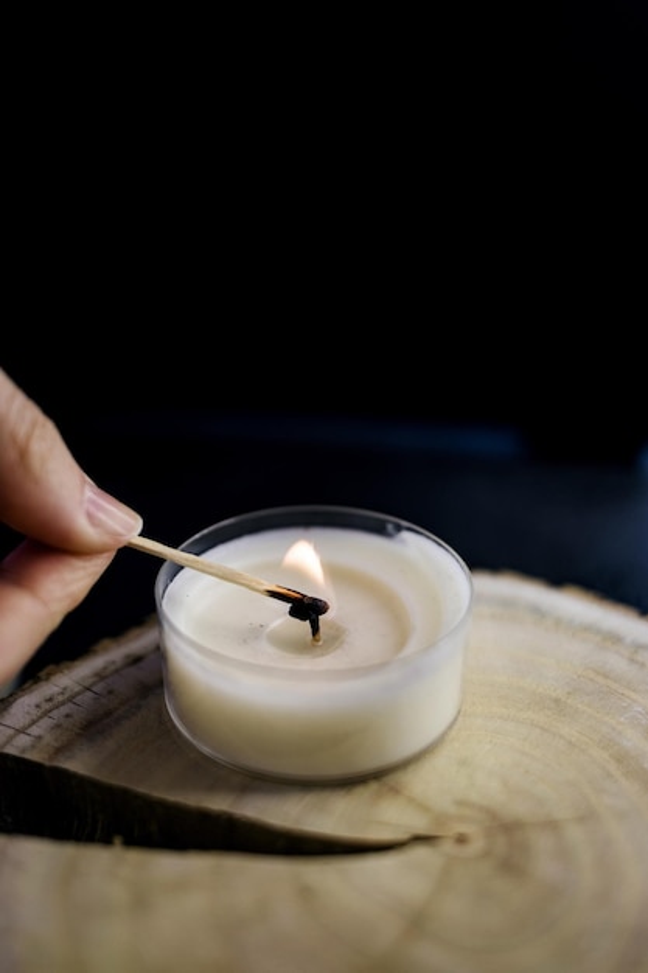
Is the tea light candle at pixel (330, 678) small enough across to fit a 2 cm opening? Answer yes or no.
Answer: no
